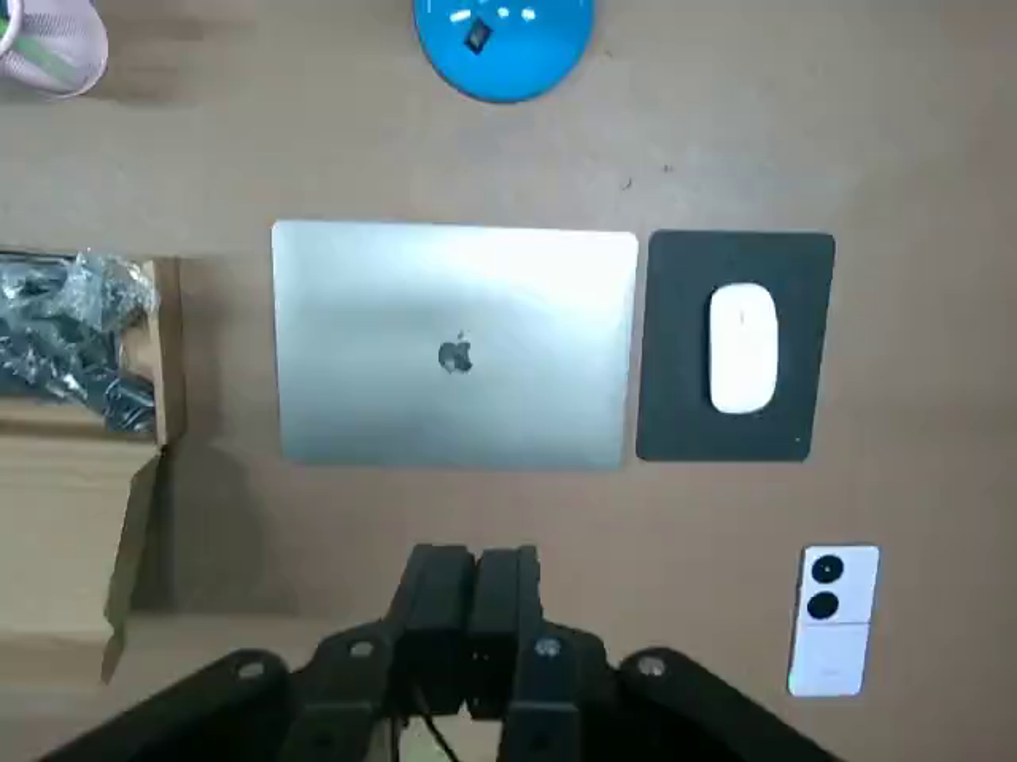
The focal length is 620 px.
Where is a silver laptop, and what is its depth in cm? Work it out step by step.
Location: (439, 345)
Edges: (277, 341), (628, 351)
Apparent span = √((628 - 277)² + (351 - 341)²) = 351 px
Real span ≈ 30.5 cm
Distance = focal length · real span / apparent span = 620 · 30.5 / 351 = 53.9 cm
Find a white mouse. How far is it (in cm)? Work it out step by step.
Location: (742, 310)
Edges: (743, 283), (743, 413)
Apparent span = 413 - 283 = 130 px
Real span ≈ 11.4 cm
Distance = focal length · real span / apparent span = 620 · 11.4 / 130 = 54.4 cm
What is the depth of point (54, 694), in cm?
60.3
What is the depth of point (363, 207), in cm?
51.1
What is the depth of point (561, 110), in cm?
50.0
